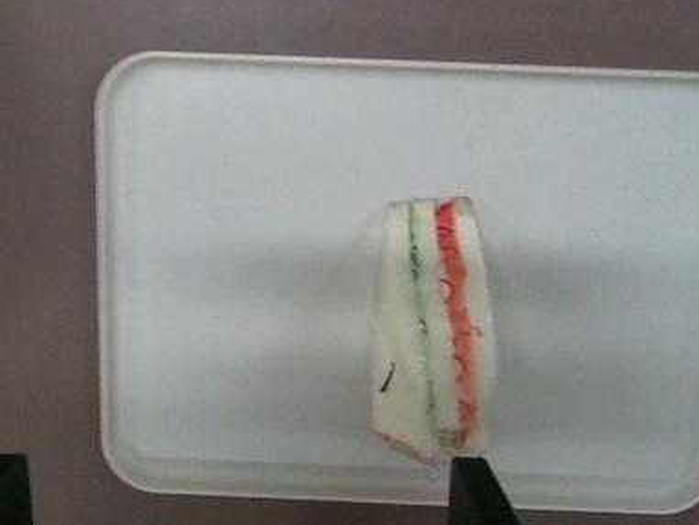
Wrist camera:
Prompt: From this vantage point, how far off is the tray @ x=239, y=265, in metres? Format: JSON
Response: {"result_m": 0.419}

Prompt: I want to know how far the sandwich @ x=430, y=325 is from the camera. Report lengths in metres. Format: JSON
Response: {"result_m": 0.374}

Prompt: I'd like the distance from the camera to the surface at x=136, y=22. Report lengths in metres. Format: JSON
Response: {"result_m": 0.388}

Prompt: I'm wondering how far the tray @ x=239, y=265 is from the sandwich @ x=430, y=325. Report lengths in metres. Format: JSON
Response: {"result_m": 0.120}

